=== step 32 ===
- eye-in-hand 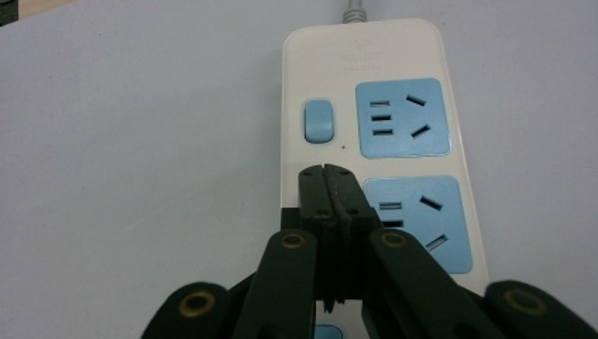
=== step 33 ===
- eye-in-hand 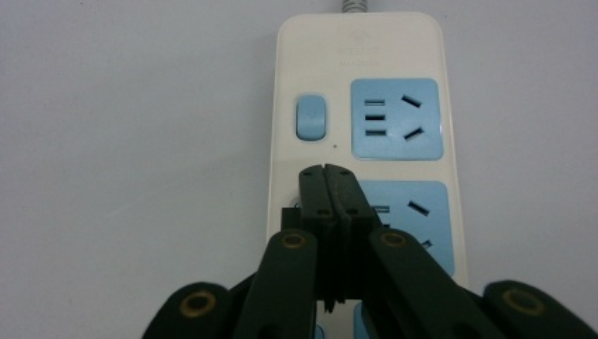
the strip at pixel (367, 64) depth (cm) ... 12.5
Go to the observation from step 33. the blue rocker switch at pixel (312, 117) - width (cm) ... 1.1
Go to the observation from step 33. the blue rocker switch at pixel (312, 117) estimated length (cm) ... 1.8
